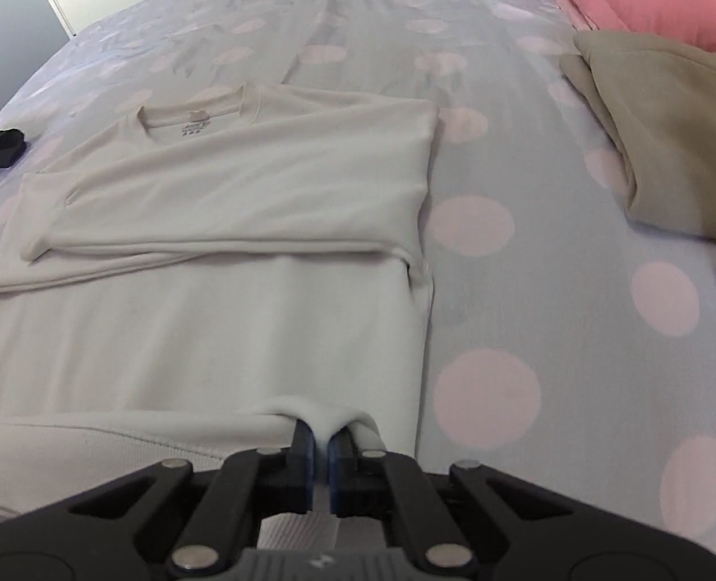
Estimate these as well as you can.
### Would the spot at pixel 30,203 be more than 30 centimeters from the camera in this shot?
Yes

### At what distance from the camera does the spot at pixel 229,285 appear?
About 33.1 centimeters

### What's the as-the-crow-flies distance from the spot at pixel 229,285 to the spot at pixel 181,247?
About 6.1 centimeters

